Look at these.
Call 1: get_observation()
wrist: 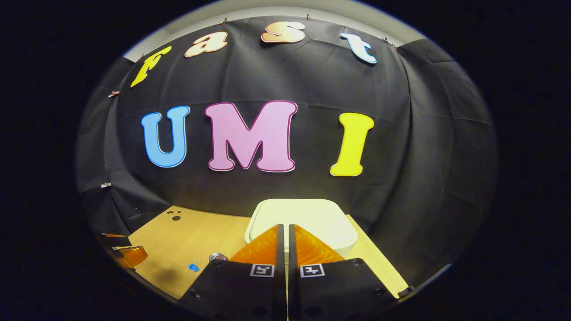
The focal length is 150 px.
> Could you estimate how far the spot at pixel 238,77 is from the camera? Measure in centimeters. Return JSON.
{"answer_cm": 42.8}
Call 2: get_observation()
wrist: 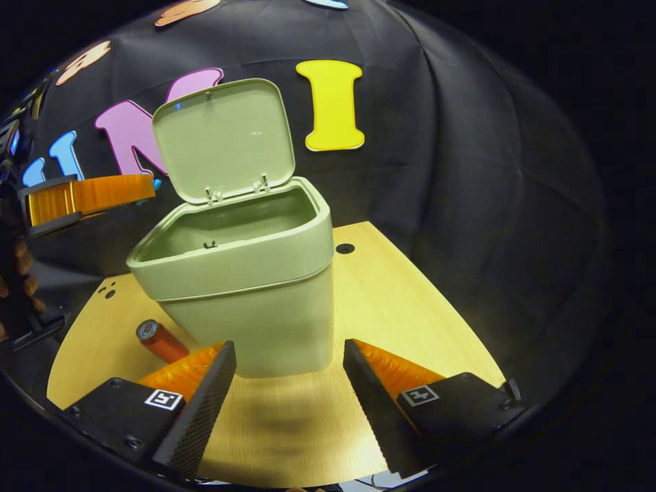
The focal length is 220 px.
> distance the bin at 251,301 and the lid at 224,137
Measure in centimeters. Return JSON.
{"answer_cm": 25.7}
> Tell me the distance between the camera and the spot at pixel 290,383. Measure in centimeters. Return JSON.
{"answer_cm": 27.8}
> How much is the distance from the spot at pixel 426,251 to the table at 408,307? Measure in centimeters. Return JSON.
{"answer_cm": 40.6}
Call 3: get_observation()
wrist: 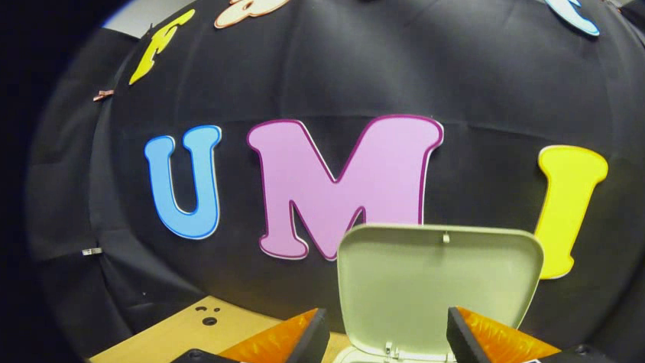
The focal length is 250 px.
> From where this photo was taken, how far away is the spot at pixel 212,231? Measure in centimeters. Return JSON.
{"answer_cm": 56.5}
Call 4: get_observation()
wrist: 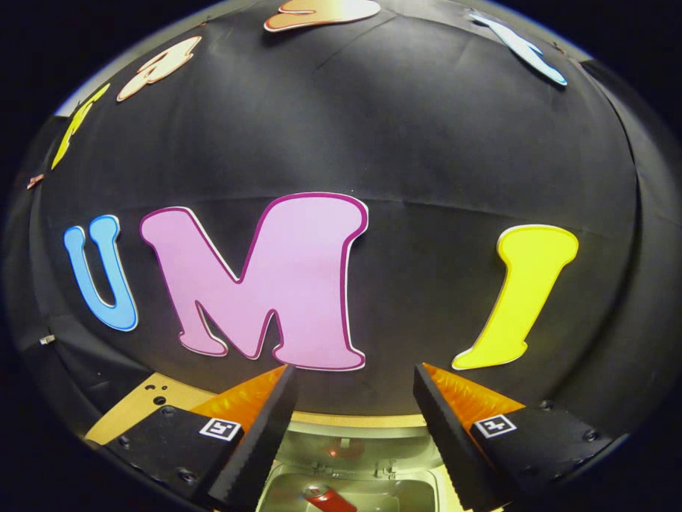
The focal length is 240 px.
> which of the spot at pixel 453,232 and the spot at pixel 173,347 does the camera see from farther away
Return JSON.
{"answer": "spot at pixel 173,347"}
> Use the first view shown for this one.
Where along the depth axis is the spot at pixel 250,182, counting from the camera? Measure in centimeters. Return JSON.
{"answer_cm": 59.4}
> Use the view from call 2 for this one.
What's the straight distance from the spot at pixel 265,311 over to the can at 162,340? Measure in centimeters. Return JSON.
{"answer_cm": 25.7}
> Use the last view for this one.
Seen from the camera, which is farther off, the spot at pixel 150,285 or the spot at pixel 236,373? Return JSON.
{"answer": "spot at pixel 236,373"}
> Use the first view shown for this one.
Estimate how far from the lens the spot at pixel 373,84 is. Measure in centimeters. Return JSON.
{"answer_cm": 44.1}
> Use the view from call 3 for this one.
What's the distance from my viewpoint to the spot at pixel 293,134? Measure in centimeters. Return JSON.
{"answer_cm": 43.2}
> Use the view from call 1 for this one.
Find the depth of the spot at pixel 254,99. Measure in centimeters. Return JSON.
{"answer_cm": 46.6}
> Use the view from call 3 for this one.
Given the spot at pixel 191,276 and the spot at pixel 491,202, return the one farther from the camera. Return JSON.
{"answer": "spot at pixel 191,276"}
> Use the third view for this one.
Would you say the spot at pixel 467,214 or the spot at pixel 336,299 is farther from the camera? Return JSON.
{"answer": "spot at pixel 336,299"}
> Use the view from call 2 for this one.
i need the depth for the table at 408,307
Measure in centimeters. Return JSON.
{"answer_cm": 40.7}
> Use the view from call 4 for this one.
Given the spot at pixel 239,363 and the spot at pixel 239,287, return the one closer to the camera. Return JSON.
{"answer": "spot at pixel 239,287"}
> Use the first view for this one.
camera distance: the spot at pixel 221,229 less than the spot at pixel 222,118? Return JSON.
{"answer": false}
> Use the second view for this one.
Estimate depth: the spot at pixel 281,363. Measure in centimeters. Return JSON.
{"answer_cm": 25.5}
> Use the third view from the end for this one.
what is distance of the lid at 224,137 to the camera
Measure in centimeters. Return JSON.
{"answer_cm": 25.1}
